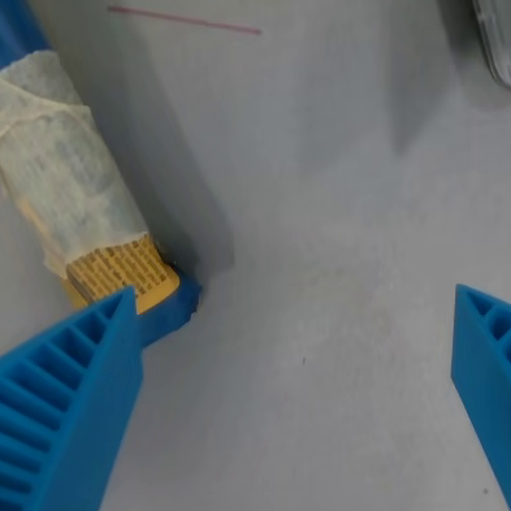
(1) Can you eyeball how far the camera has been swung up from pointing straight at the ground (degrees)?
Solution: 21 degrees
